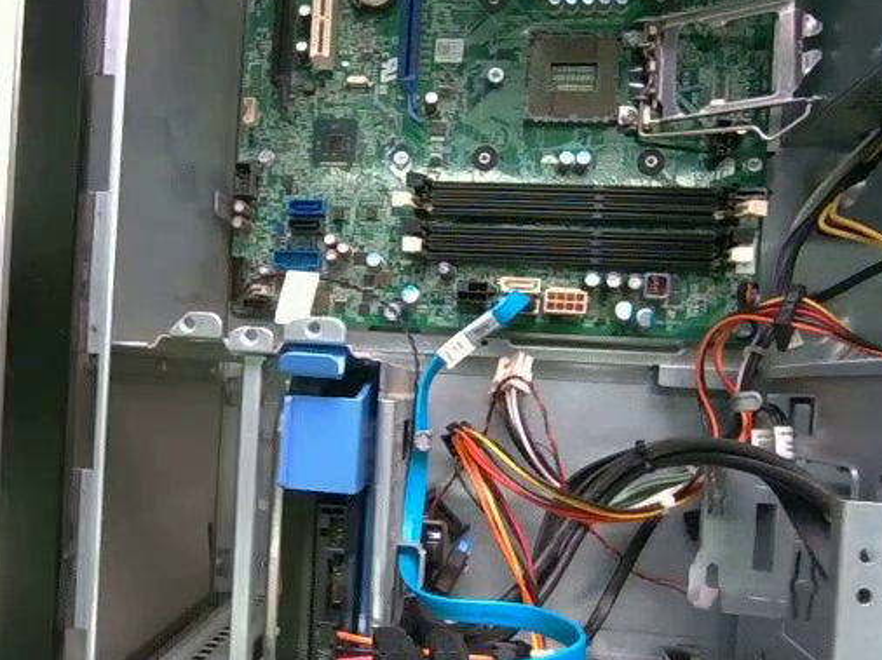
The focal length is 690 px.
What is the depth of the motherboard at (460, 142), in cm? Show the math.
Actual size ≈ 24.8 cm
Edges: (240, 134), (766, 154)
Size in pixels = √((766 - 240)² + (154 - 134)²) = 526 px
Depth = focal length · actual size / size in pixels = 690 · 24.8 / 526 = 32.5 cm
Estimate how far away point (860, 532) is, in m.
0.169
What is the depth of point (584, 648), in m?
0.180
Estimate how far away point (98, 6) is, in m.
0.188
